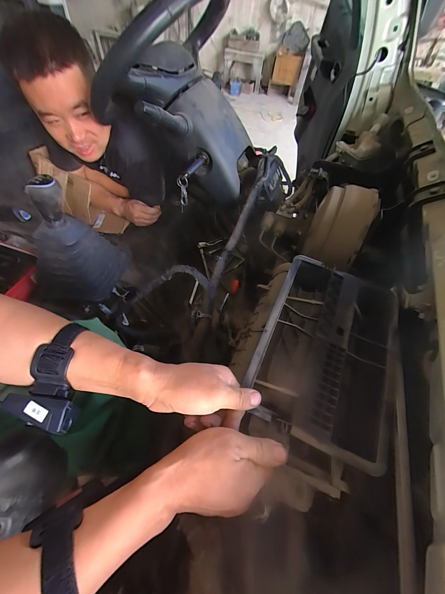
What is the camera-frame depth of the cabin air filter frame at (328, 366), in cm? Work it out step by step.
Edges: (372, 284), (306, 445)
Actual span across the line of sight ≈ 24.2 cm
Apparent span = √((372 − 306)² + (445 − 284)²) = 174 px
Focal length ≈ 250 px
Depth = focal length × actual span / apparent span = 250 × 24.2 / 174 = 34.8 cm
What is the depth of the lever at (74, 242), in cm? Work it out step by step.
Edges: (24, 189), (115, 285)
Actual span across the line of sight ≈ 25.9 cm
Apparent span = √((115 − 24)² + (285 − 189)²) = 132 px
Depth = focal length × actual span / apparent span = 250 × 25.9 / 132 = 49.1 cm
